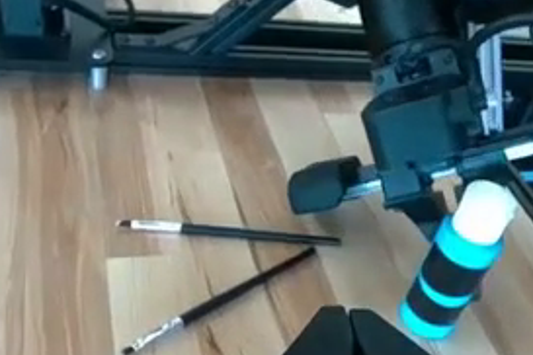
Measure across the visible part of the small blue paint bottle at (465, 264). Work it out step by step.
Physical span ≈ 3.1 cm
Edges: (433, 244), (483, 275)
Span in the image = √((483 - 433)² + (275 - 244)²) = 59 px
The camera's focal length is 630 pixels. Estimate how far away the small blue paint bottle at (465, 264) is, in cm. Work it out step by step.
Depth = focal length · physical span / span in the image = 630 · 3.1 / 59 = 33.1 cm
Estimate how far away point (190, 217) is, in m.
0.412
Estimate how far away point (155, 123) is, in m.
0.475
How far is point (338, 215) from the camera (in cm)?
44.3
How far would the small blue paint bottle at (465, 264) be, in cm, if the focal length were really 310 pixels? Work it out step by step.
Depth = focal length · physical span / span in the image = 310 · 3.1 / 59 = 16.3 cm
